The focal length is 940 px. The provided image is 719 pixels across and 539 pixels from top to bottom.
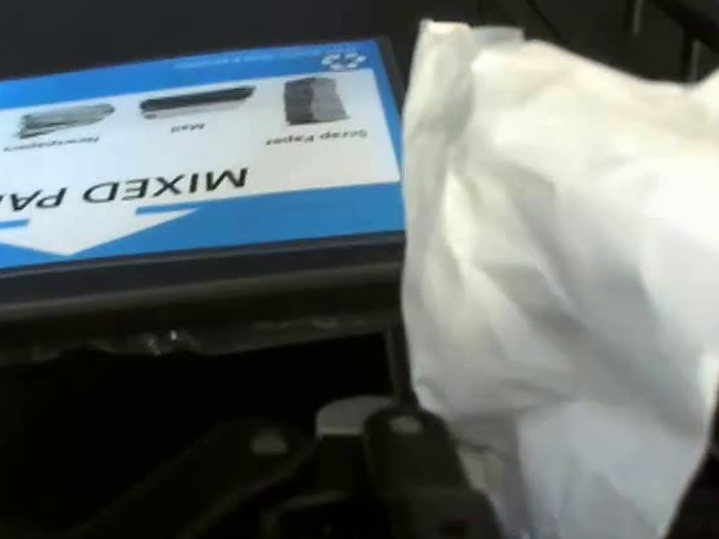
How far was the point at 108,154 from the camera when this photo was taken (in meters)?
0.432

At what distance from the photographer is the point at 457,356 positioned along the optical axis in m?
0.126

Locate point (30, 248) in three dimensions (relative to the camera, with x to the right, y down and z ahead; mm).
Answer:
(-130, -8, 362)

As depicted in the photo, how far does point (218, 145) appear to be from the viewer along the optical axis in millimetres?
430

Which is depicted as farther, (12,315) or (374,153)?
(374,153)

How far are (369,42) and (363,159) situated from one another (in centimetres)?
15.1

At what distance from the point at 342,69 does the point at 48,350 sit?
23.1cm

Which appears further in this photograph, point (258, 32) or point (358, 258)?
point (258, 32)

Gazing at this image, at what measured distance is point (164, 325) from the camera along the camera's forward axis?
34.2cm

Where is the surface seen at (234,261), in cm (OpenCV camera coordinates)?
(-4.7, -0.3, 34.7)

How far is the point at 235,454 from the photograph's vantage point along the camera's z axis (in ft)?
0.384

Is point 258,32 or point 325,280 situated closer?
point 325,280

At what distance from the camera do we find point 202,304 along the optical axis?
338 mm

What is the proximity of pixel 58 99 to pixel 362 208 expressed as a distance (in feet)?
0.714

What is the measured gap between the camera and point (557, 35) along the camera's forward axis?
51.9 cm

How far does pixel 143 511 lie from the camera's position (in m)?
0.106

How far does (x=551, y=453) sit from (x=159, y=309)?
23.6 centimetres

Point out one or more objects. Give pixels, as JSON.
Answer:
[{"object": "paper", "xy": [588, 249]}]
